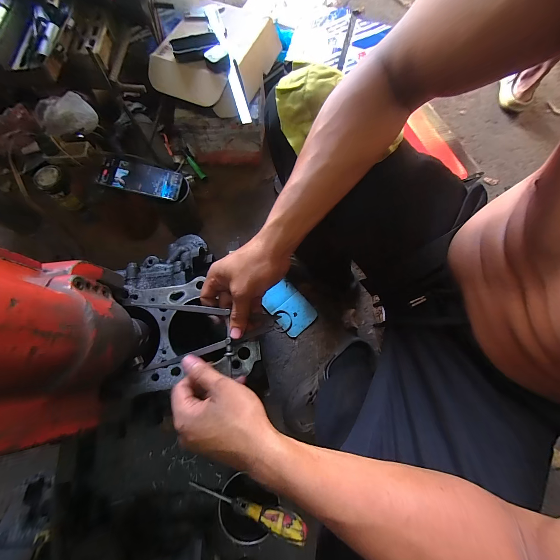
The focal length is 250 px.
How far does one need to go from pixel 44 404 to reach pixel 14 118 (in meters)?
0.884

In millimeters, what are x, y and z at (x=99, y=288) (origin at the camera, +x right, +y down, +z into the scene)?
(-198, 9, 280)

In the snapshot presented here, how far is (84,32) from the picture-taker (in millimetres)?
465

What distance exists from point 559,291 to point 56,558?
78.2 centimetres

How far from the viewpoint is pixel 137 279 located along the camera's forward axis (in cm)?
40.0

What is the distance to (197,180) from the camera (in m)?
0.766

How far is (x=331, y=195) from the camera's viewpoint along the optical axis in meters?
0.304

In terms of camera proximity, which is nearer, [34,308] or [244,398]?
[34,308]

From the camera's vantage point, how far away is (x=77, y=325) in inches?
8.37

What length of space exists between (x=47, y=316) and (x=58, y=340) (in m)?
0.022

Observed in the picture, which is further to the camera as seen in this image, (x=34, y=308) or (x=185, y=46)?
(x=185, y=46)

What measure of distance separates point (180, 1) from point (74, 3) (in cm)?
43.4

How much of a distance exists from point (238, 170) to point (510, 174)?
870 mm

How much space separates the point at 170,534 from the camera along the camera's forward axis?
47.0 cm

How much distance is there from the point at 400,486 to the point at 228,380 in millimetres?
178

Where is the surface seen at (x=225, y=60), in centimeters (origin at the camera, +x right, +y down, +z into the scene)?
(-12.3, -49.8, 57.4)

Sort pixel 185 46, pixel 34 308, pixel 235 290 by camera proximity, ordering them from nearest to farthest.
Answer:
1. pixel 34 308
2. pixel 235 290
3. pixel 185 46

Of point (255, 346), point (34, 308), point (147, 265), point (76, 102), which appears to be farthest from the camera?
point (76, 102)

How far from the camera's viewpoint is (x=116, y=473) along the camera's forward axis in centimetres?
60.0

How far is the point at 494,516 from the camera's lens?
206mm

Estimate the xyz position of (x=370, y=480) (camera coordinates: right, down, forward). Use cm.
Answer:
(7.9, 17.5, 22.4)

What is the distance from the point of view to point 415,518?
0.670ft

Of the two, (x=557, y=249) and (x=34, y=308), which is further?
(x=557, y=249)
